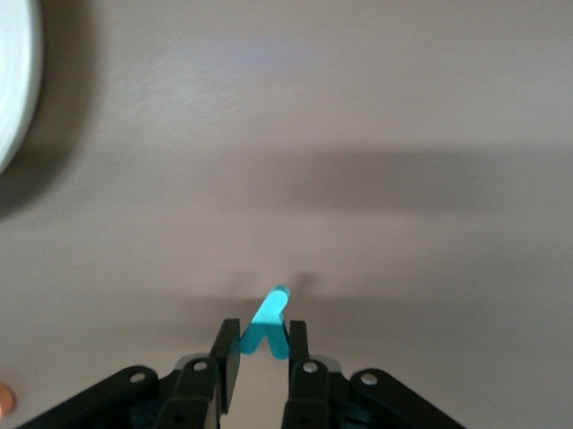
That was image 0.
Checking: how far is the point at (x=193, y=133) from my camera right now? 16.8 centimeters
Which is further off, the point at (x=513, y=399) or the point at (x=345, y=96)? the point at (x=513, y=399)
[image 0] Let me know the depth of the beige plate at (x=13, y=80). 15.2 centimeters
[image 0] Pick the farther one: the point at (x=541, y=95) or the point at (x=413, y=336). the point at (x=413, y=336)
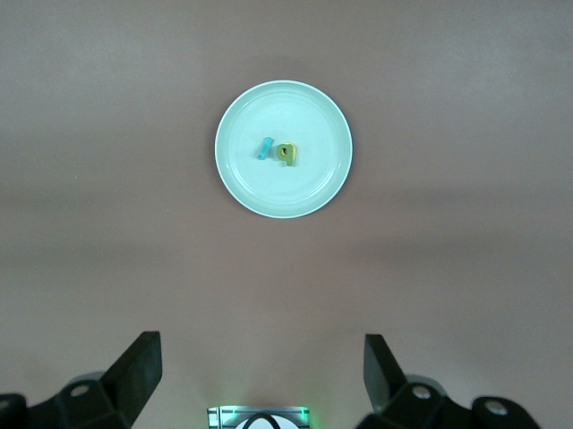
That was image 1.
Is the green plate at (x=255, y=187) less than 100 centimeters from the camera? yes
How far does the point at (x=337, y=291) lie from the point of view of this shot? 59.5 centimeters
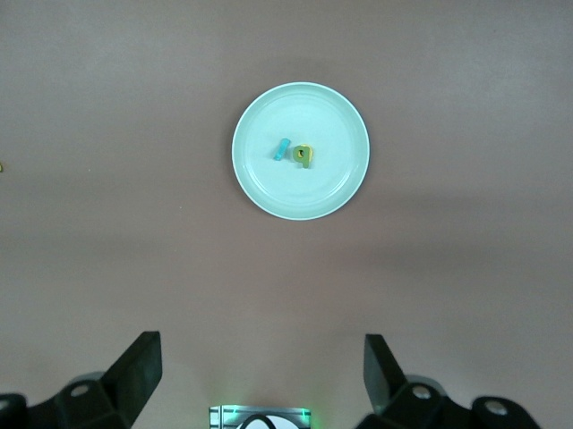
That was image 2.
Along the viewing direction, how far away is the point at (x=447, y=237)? 56.5 centimeters
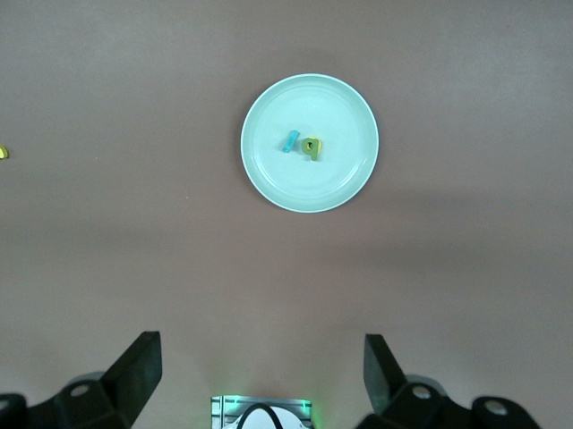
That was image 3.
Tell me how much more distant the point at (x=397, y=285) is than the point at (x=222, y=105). 9.3 centimeters
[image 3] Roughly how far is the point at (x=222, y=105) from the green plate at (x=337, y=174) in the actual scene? 19.9 centimeters
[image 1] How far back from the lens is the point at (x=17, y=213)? 54.8 centimeters
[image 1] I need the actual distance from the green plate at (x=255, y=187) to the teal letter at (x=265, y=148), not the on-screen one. 6.3 centimeters
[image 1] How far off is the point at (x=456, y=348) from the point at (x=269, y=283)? 36.6 centimeters
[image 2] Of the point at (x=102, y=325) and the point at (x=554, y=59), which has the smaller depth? the point at (x=554, y=59)
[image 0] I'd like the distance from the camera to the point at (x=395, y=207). 17.0 centimeters
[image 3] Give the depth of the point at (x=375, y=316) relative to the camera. 61.5 centimeters
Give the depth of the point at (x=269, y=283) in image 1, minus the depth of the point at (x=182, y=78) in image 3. 9.7 centimeters
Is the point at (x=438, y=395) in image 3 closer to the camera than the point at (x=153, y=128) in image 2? yes
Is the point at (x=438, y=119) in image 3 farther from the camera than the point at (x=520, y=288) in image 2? no
